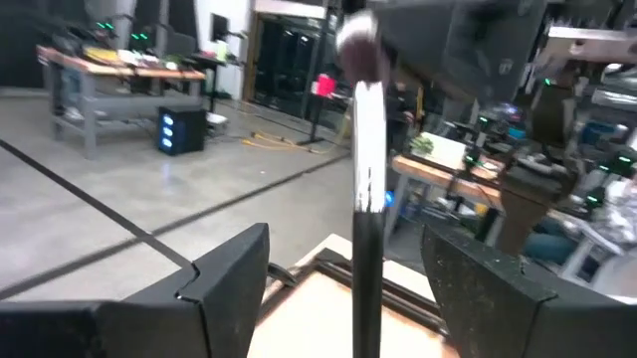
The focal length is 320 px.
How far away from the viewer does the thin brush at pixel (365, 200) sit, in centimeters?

about 11.9 cm

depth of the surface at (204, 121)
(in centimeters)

about 380.9 cm

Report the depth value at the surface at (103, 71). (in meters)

about 2.783 m

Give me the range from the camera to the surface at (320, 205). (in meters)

about 3.220 m

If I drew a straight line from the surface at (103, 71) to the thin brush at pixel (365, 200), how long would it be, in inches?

about 134.8 in

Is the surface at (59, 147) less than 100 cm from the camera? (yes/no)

no

